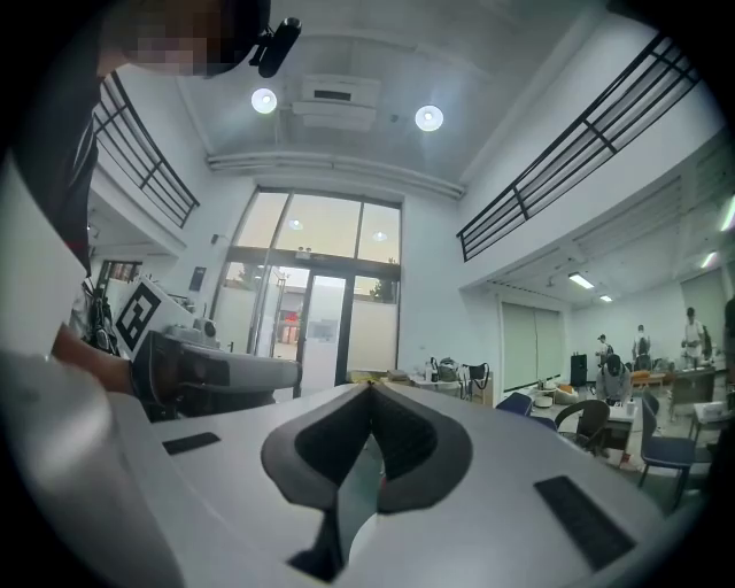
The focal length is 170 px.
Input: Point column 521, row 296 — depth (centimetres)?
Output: The camera is 424.8 centimetres from point column 521, row 296.
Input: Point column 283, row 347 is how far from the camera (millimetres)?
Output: Approximately 3165 millimetres.
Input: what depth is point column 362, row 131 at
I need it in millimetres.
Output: Close to 3214 millimetres.
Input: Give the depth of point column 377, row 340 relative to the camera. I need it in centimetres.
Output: It's about 343.0 centimetres away.
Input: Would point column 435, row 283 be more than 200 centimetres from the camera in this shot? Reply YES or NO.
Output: YES
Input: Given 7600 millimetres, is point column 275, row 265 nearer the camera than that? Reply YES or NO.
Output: YES
